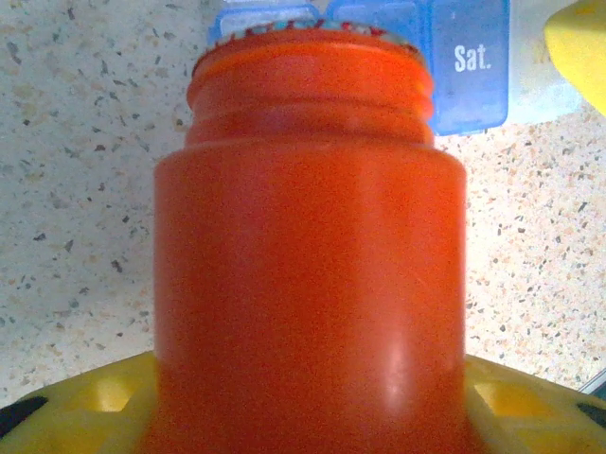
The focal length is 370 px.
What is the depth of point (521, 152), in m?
0.15
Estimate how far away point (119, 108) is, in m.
0.10
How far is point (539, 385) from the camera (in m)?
0.06
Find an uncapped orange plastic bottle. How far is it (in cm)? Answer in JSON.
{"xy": [307, 284], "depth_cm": 4.9}
